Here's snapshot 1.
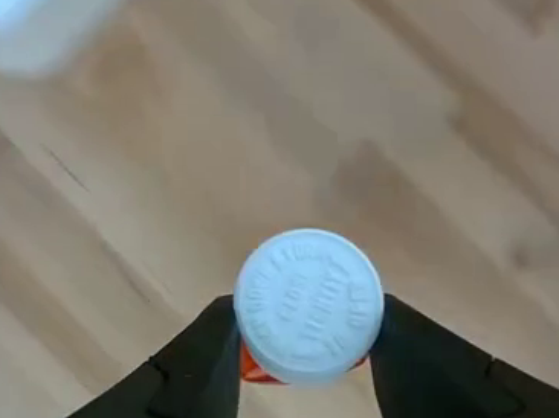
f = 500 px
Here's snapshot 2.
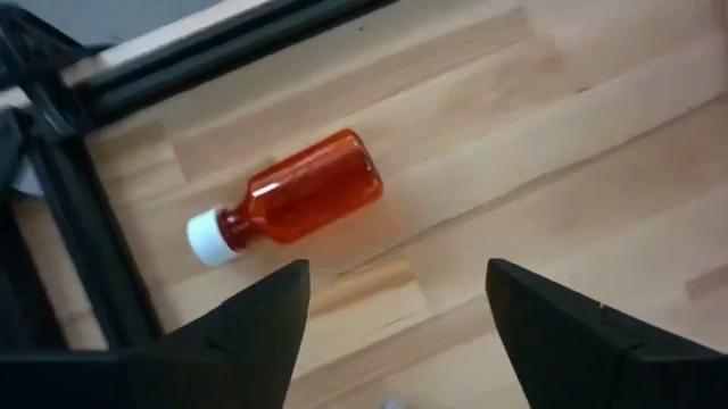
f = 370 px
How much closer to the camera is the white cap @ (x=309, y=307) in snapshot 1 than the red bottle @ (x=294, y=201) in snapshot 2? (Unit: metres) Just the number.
0.10

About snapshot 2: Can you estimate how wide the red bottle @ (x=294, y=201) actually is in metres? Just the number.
0.04

